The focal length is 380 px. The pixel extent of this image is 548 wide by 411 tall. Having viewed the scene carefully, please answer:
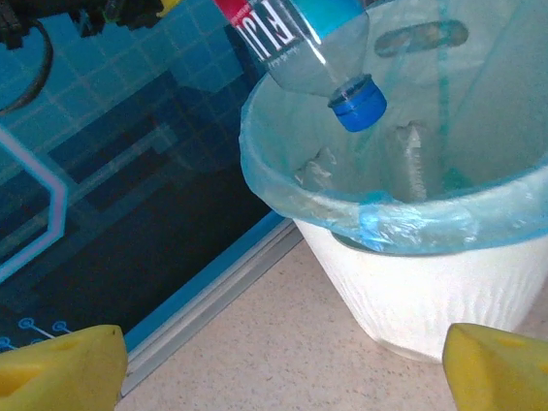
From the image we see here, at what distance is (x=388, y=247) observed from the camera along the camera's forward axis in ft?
0.71

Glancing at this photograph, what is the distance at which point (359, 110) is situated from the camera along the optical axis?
0.740 ft

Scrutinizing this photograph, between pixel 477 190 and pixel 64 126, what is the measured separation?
1.390ft

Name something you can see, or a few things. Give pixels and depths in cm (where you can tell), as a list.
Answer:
- blue cap [357, 102]: 22.3 cm
- clear water bottle [301, 25]

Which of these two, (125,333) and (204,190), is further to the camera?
(125,333)

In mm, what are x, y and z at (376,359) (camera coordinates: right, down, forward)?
(120, 180, 442)

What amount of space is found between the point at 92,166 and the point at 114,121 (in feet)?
0.20

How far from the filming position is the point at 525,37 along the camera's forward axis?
0.31m

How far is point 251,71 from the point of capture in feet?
1.74

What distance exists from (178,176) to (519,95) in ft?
1.37

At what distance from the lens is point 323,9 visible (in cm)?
19.6

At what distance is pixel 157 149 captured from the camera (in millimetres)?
505

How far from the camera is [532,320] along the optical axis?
0.41 metres

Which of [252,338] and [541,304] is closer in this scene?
[541,304]

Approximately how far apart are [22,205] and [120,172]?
11.6 centimetres

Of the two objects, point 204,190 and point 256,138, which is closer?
point 256,138

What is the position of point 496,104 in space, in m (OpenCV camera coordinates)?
(0.217, -0.099, 0.364)

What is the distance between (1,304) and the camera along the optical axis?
48.1 cm
